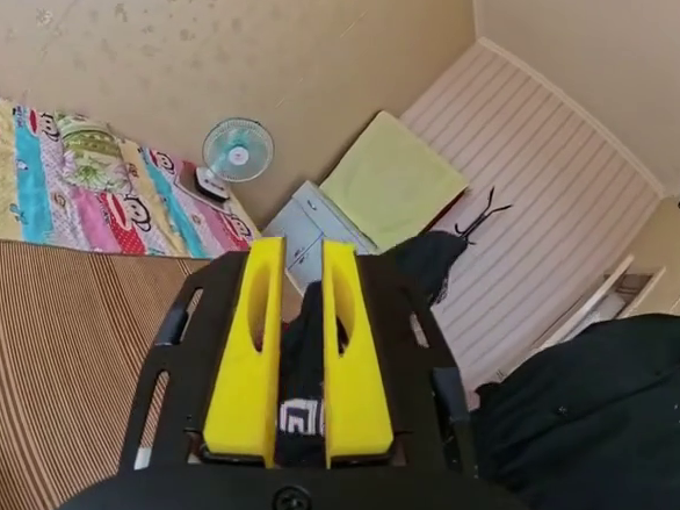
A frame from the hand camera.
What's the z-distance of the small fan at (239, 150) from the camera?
~1583 millimetres
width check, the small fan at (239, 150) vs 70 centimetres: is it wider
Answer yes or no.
no
